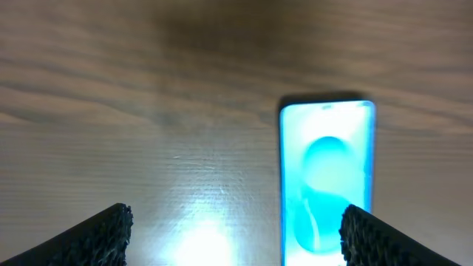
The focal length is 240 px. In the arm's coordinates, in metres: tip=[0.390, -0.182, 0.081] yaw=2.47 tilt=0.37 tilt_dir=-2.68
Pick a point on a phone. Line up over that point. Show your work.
Phone: at (327, 120)
Spot straight below the gripper: (217, 161)
Error right in the picture: about 0.083 m
Error up in the picture: about 0.032 m
Picture right, in the arm's axes = (cos(yaw), sin(yaw)) = (cos(2.47), sin(2.47)) = (-0.783, 0.622)
Picture up, in the arm's axes = (-sin(yaw), cos(yaw)) = (-0.622, -0.783)
Move = error right * picture right + error up * picture up = 0.083 * (-0.783, 0.622) + 0.032 * (-0.622, -0.783) = (-0.085, 0.027) m
Target = tip + move = (0.390, -0.182) + (-0.085, 0.027) = (0.305, -0.155) m
Distance to move = sqrt((-0.085)^2 + 0.027^2) = 0.089 m
Lined up before the move (within 0.02 m)? 0.089 >= 0.02, so no
